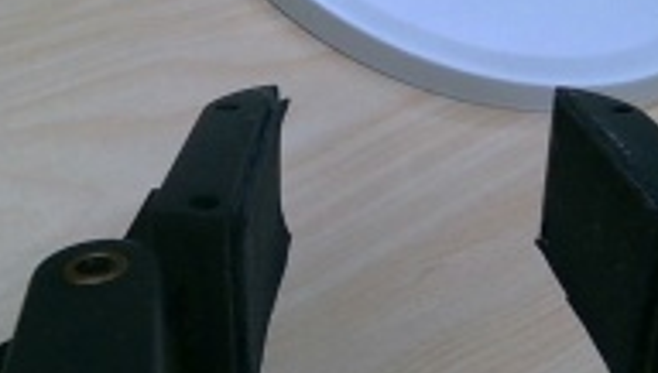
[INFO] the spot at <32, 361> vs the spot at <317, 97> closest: the spot at <32, 361>
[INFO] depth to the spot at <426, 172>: 0.205 m
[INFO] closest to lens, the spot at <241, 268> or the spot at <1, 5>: the spot at <241, 268>
